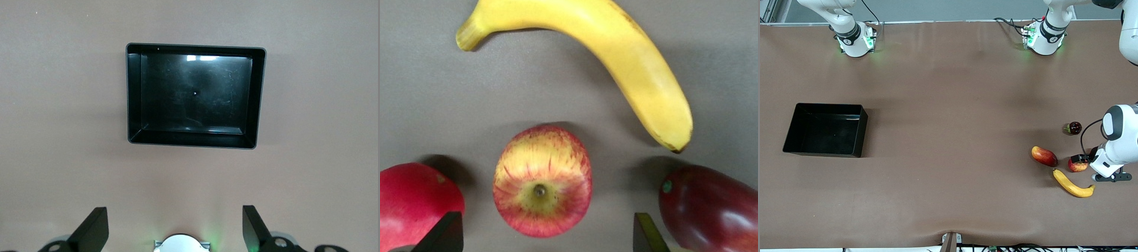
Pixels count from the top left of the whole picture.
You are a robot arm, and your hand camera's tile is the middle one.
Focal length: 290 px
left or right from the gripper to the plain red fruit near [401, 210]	left
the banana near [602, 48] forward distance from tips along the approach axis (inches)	1.5
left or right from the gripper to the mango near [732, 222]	right
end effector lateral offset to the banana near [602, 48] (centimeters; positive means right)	+3.4
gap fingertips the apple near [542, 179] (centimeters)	3.1
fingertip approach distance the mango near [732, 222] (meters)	0.027
